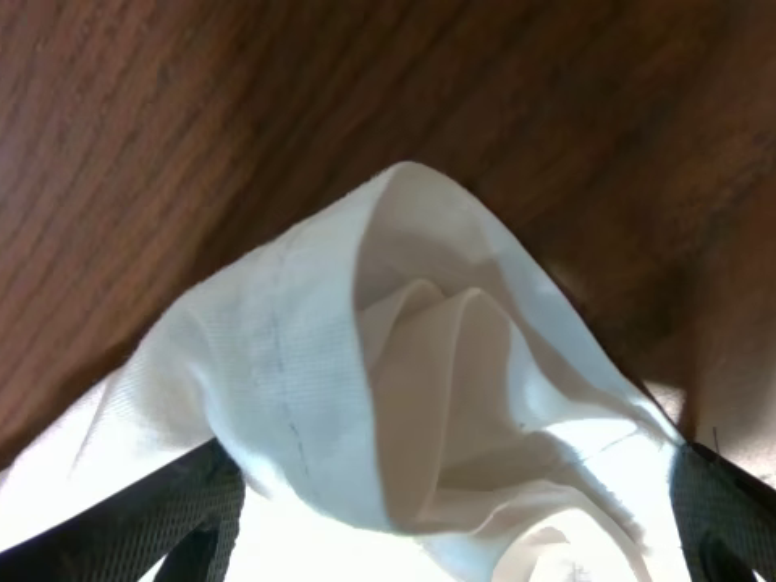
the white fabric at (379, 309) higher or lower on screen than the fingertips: higher
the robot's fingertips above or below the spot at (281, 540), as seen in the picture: above
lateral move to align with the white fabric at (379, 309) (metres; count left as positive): 0.013
